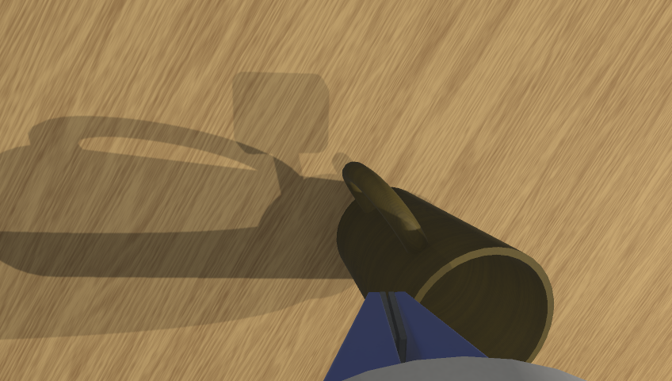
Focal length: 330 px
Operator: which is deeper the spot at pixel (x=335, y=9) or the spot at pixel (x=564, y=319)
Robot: The spot at pixel (x=564, y=319), I'd say.
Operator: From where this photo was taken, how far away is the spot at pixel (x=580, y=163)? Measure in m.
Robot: Approximately 0.255 meters.
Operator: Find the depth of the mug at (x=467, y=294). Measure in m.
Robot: Its depth is about 0.183 meters.
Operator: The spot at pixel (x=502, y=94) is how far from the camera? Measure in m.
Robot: That's 0.227 meters.
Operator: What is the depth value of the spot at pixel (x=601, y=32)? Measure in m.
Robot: It's about 0.233 meters away.
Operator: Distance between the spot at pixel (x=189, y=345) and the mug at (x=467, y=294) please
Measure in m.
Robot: Roughly 0.177 meters in a straight line.
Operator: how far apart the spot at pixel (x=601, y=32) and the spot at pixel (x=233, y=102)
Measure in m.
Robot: Best guess: 0.256 meters.
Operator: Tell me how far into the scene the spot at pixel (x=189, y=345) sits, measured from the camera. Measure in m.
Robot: About 0.217 meters.
